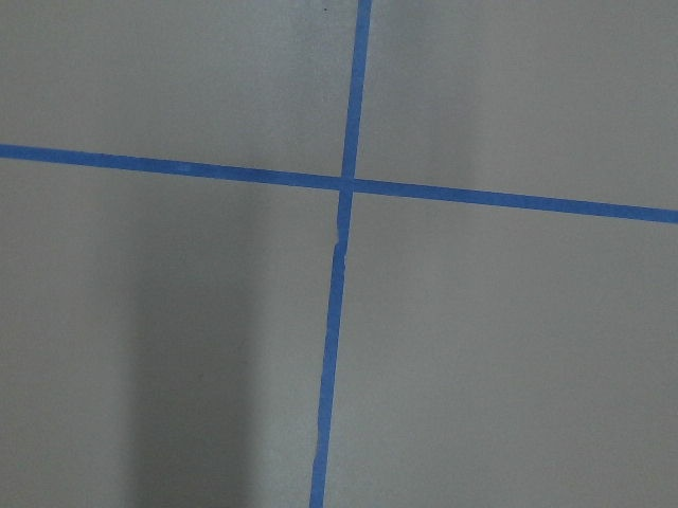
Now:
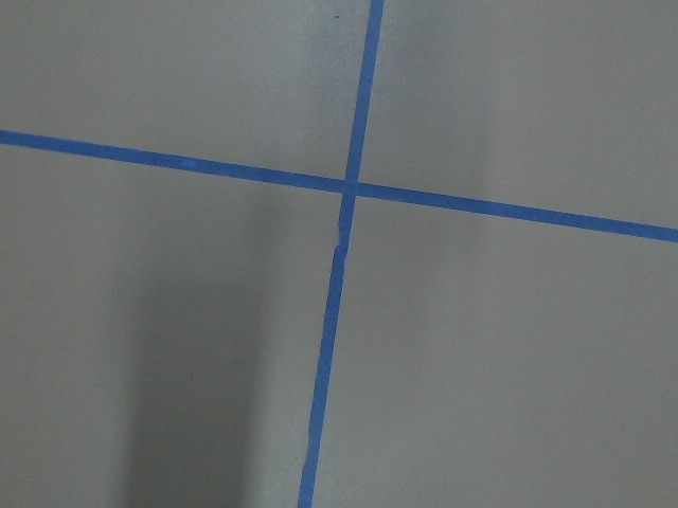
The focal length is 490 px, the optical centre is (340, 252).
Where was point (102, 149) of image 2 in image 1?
[96, 158]
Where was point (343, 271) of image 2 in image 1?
[344, 268]
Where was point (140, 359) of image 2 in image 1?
[148, 364]
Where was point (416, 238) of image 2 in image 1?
[415, 232]
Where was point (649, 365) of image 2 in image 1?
[649, 346]
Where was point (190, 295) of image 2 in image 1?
[193, 299]
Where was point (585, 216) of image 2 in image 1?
[582, 201]
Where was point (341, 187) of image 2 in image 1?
[338, 184]
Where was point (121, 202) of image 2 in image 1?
[119, 210]
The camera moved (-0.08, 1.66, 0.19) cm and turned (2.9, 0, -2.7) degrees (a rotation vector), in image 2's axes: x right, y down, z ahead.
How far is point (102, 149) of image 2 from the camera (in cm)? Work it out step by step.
Match in image 1: (96, 158)
Lens distortion: small
Without the rotation = (96, 158) rotated by (-2.9, 0, 2.7) degrees = (102, 172)
Disparity in y = 172 - 149 = 23 px
Pixels from centre = 172 - 252 = -80 px
Depth = (focal length · move down - pixels from centre · move ahead) / disparity = (490 · 1.66 - (-80) · 0.19) / 23 = (813.4 - (-15.2)) / 23 = 828.6 / 23 = 36.0 cm
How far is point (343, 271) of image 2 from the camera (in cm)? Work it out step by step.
Match in image 1: (344, 268)
Lens distortion: small
Without the rotation = (344, 268) rotated by (-2.9, 0, 2.7) degrees = (343, 293)
Disparity in y = 293 - 271 = 22 px
Pixels from centre = 293 - 252 = 41 px
Depth = (focal length · move down - pixels from centre · move ahead) / disparity = (490 · 1.66 - 41 · 0.19) / 22 = (813.4 - 7.79) / 22 = 805.61 / 22 = 36.6 cm
